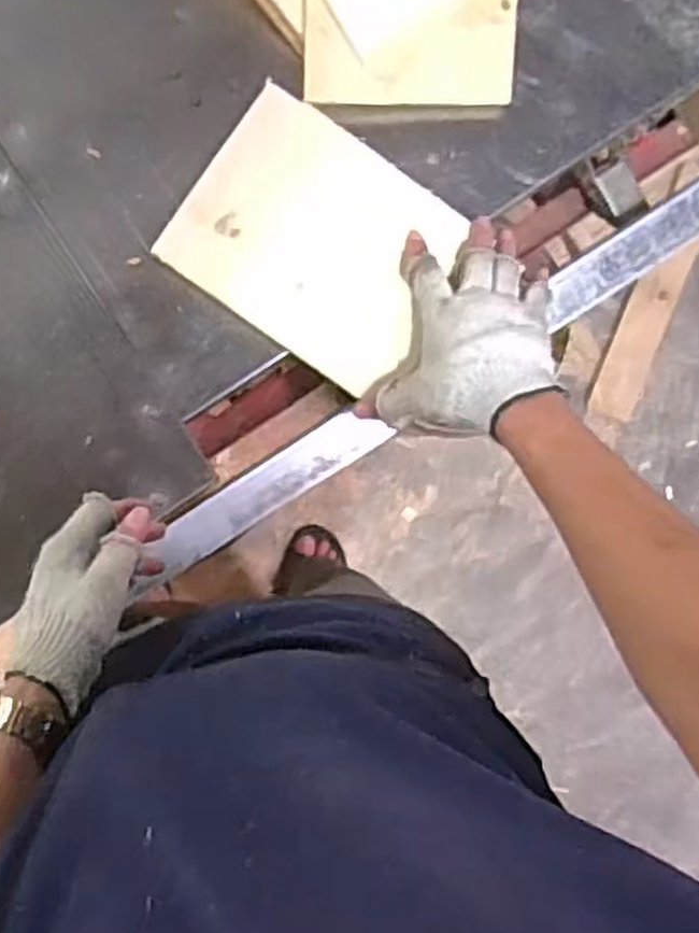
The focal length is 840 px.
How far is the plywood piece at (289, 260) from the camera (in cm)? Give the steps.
Opposite edges: (190, 189), (410, 342)
True size: about 20.9 cm
Size in the image = sqrt((410 - 190)^2 + (342 - 189)^2) = 268 px
Distance from the camera = focal length * true size / size in the image = 840 * 20.9 / 268 = 65.5 cm
